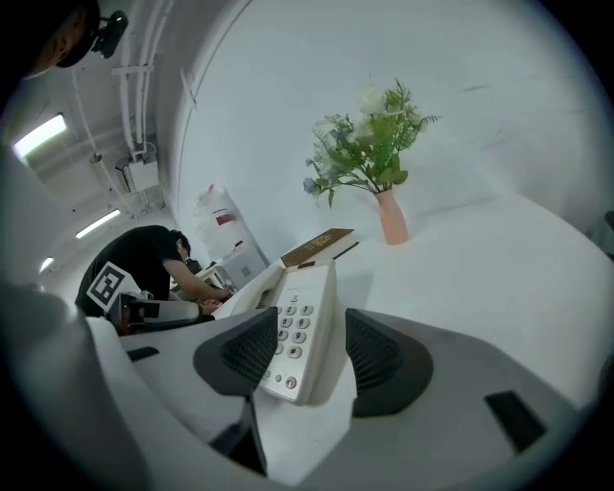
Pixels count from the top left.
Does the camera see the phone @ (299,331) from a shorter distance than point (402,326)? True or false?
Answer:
False
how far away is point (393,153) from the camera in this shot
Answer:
21.8 centimetres
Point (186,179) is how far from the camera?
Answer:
147.4 centimetres
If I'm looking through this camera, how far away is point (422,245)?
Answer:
26.3 centimetres
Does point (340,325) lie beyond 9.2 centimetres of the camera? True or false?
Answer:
True
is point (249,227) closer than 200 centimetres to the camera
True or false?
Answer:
True
